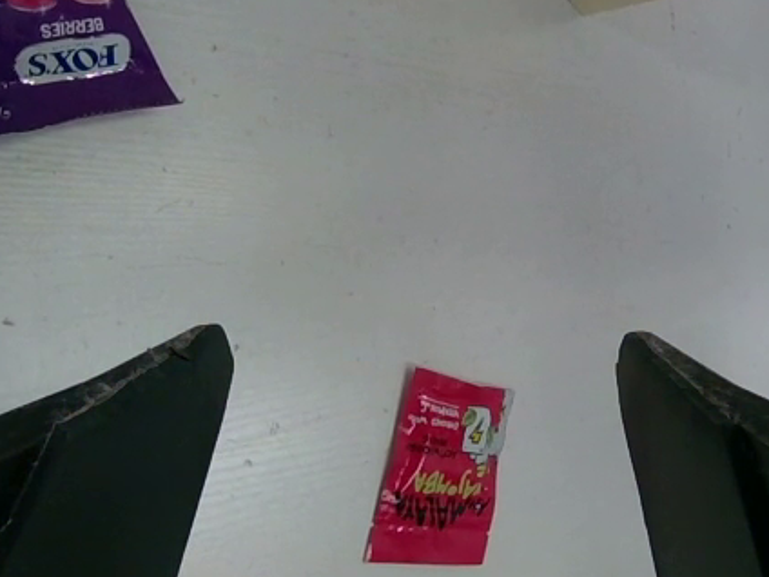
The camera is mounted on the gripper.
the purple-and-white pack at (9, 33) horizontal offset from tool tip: left 14.7 centimeters
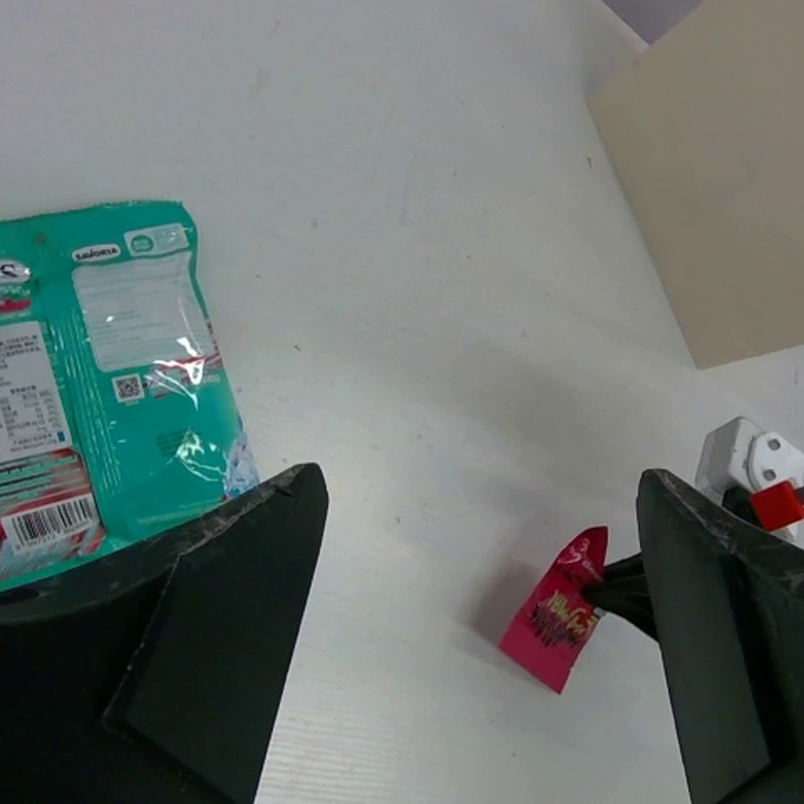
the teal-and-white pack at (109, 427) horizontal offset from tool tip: left 18.2 centimeters
